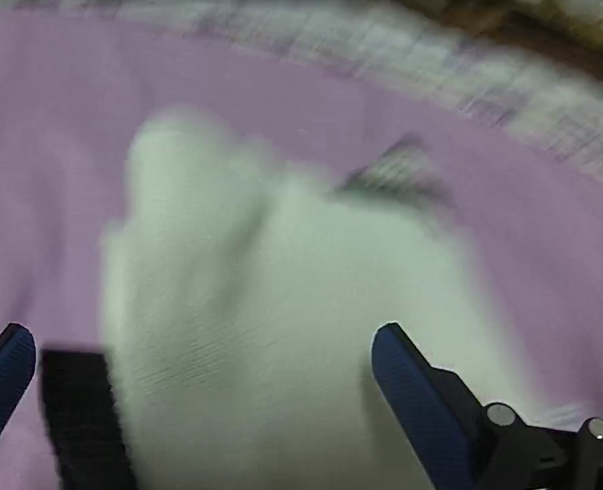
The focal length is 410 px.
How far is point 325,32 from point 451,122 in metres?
0.159

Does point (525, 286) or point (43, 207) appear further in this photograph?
point (525, 286)

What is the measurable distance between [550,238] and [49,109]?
0.394 m

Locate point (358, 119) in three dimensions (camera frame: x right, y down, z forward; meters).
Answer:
(0.048, -0.097, 0.315)

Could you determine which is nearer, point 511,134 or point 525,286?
point 525,286

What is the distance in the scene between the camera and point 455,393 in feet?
0.272

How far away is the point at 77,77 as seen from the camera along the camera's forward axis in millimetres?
287

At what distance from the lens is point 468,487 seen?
2.49 inches

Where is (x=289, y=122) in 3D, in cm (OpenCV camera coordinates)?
(-0.7, -9.1, 29.9)

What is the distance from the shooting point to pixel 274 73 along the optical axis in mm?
336

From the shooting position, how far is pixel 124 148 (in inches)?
9.79

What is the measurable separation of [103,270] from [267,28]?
1.021 ft

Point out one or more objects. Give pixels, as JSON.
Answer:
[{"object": "white fleece garment", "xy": [276, 310]}, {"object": "black ribbed cuff", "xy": [89, 437]}]

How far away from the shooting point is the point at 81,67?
295 millimetres

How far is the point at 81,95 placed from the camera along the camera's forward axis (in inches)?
10.80

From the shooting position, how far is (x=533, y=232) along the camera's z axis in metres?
0.272

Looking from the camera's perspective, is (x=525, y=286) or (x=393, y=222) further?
(x=525, y=286)

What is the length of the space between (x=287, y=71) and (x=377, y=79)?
0.084 m
